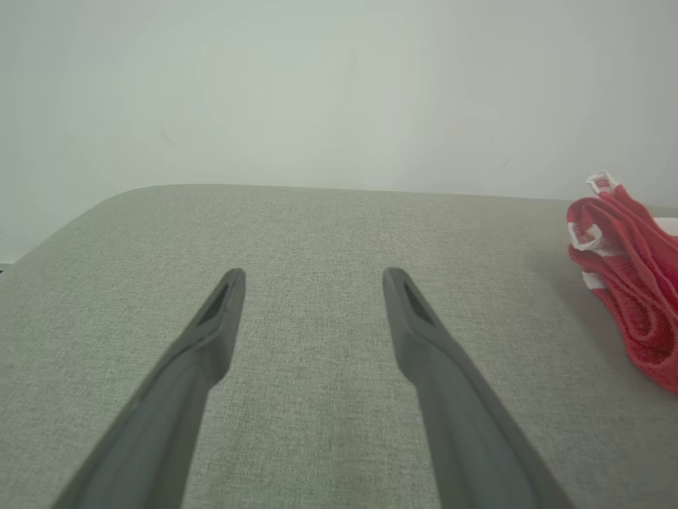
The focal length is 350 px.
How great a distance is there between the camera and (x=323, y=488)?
0.516ft

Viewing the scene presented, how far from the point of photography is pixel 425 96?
0.562 meters

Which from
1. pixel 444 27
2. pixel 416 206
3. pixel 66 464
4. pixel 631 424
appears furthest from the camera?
pixel 444 27

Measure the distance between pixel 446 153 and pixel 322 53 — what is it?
26.0cm

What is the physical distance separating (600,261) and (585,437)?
11.7 cm

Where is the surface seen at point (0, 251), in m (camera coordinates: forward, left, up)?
(0.718, 0.797, 0.010)

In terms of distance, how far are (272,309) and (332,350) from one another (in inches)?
2.18

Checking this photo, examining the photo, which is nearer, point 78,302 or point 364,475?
point 364,475

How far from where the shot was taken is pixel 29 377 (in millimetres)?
192

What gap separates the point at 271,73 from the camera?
1.789 ft

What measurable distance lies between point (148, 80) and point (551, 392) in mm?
670

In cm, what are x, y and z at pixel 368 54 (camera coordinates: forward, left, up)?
(53.2, -4.4, 30.4)

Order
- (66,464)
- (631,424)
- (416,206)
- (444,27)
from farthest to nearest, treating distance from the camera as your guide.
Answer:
(444,27) > (416,206) > (631,424) > (66,464)

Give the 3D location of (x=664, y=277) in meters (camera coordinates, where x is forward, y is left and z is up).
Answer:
(0.201, -0.185, -0.013)

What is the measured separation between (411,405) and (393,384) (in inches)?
0.61

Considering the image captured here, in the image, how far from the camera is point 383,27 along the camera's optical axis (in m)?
0.515

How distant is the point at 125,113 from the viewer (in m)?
0.572

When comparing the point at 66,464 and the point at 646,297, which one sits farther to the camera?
the point at 646,297

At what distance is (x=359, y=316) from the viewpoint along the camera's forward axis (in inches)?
9.52

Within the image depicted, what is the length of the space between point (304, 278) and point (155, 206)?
0.247 meters

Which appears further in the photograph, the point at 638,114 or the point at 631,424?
the point at 638,114

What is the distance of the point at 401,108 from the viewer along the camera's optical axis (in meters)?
0.571

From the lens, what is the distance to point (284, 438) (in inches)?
6.84
